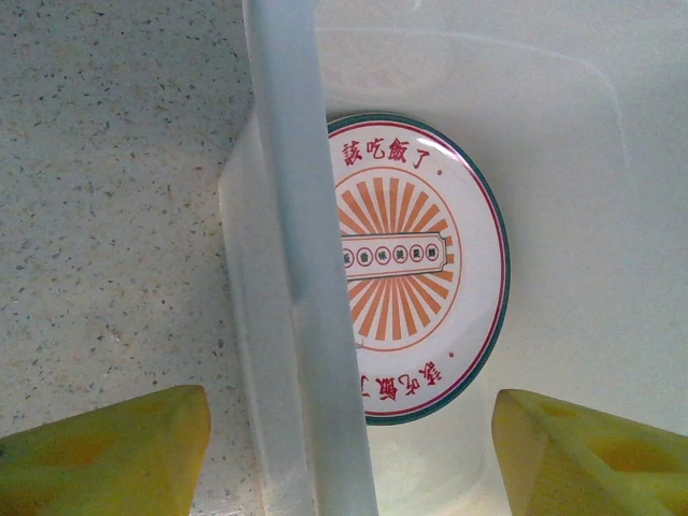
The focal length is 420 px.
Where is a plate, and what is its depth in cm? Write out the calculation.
Position in the image: (426, 249)
Edges: (407, 118), (446, 404)
Span in pixels = √((446 − 407)² + (404 − 118)²) = 289 px
Actual span ≈ 17.7 cm
Depth = focal length × actual span ÷ span in pixels = 420 × 17.7 ÷ 289 = 25.7 cm
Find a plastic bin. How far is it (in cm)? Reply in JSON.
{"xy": [562, 97], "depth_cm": 23.2}
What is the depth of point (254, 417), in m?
0.25
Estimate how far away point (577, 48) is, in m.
0.20
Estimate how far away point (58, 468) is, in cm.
6.1
